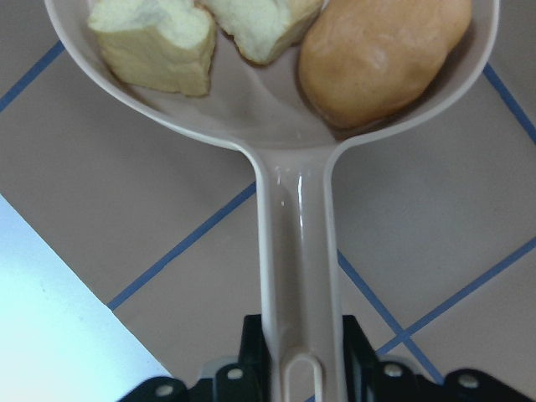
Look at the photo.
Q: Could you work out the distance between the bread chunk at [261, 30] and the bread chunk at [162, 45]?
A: roughly 5.8 centimeters
